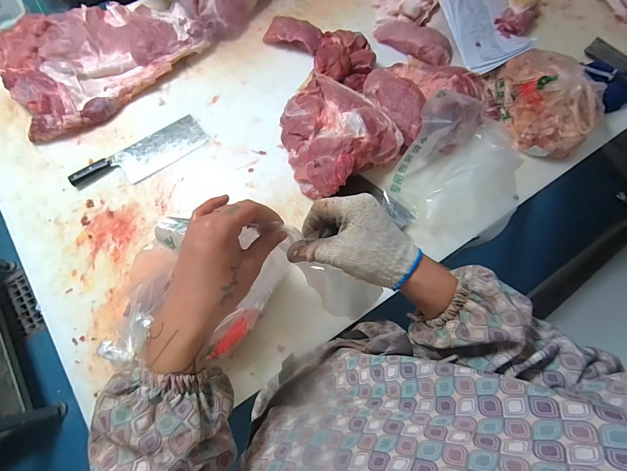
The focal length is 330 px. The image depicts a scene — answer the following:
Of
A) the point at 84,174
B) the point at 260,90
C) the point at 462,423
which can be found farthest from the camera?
the point at 260,90

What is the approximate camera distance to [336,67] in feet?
2.947

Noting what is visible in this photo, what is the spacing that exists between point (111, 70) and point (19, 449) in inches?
57.31

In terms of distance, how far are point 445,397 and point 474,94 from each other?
842 mm

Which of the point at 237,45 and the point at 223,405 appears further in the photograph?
the point at 237,45

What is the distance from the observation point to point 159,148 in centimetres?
88.5

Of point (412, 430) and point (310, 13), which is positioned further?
point (310, 13)

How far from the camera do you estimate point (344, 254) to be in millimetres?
348

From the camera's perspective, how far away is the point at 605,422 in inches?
7.89

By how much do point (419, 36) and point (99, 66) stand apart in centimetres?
91.6

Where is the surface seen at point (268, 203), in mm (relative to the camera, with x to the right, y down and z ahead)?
(-113, -81, 837)

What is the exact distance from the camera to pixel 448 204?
0.828 m

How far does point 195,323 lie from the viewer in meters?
0.293

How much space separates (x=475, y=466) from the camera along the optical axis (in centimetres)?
20.7

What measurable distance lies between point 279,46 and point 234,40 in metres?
0.139

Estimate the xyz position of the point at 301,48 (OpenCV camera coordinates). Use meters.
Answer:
(-0.035, -0.565, 1.004)

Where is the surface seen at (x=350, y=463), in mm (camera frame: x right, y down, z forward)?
(28, 172, 252)

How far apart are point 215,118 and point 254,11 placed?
0.405 meters

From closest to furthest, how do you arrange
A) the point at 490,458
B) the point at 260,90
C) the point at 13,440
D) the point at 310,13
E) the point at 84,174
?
1. the point at 490,458
2. the point at 84,174
3. the point at 260,90
4. the point at 310,13
5. the point at 13,440

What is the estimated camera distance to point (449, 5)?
102.4cm

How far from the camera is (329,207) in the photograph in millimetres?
355

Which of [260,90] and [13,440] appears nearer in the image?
[260,90]

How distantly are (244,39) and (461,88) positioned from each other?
2.126 feet
